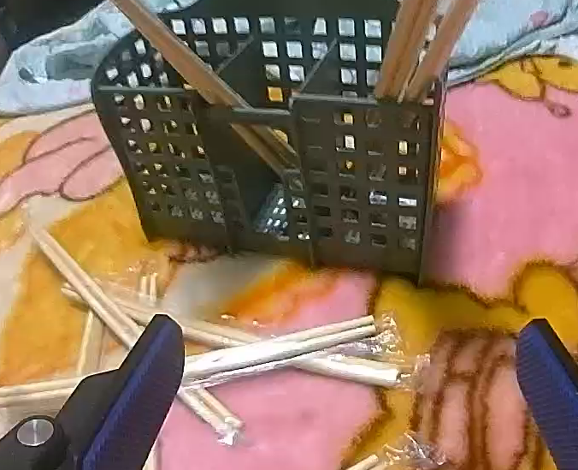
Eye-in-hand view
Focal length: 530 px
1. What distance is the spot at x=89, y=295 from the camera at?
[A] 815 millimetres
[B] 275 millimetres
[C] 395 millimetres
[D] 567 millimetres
[B] 275 millimetres
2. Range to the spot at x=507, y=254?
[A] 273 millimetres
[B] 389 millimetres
[A] 273 millimetres
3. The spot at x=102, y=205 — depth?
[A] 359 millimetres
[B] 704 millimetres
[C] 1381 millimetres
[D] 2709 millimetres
[A] 359 millimetres
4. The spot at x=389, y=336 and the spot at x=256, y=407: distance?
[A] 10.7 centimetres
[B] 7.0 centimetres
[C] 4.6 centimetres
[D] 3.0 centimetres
[B] 7.0 centimetres
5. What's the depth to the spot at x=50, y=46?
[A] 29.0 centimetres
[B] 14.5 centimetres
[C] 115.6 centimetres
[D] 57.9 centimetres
[D] 57.9 centimetres
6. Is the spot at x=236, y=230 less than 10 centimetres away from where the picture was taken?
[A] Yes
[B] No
[B] No
